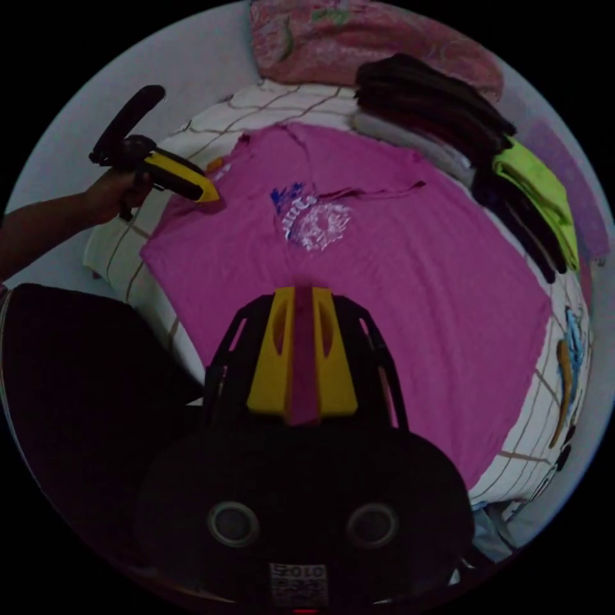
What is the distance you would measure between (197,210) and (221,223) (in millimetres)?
93

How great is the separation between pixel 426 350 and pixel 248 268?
339 millimetres

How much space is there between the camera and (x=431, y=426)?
24.7 cm

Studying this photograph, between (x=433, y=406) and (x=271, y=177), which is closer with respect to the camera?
(x=433, y=406)

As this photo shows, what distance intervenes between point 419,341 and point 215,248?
40.5cm

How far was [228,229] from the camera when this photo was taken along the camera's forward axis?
1.028 ft

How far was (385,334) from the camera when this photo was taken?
0.886 ft

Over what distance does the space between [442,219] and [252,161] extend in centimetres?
46.8

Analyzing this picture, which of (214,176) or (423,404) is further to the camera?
(214,176)

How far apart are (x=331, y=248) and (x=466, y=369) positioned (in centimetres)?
33.7

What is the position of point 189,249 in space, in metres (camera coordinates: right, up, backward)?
(-0.244, 0.137, -0.308)

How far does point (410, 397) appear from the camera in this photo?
0.842 feet

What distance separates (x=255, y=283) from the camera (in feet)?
0.959

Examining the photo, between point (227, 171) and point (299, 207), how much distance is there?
246 millimetres

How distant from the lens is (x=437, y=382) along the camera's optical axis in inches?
10.07

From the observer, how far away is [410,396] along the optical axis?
0.257 m

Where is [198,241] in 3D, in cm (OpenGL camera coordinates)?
(-22.5, 15.2, -31.1)

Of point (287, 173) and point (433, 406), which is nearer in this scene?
point (433, 406)

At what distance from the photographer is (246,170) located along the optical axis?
335mm

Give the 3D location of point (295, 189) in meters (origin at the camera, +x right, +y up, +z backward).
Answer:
(-0.027, 0.259, -0.315)

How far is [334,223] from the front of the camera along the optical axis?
0.296 meters
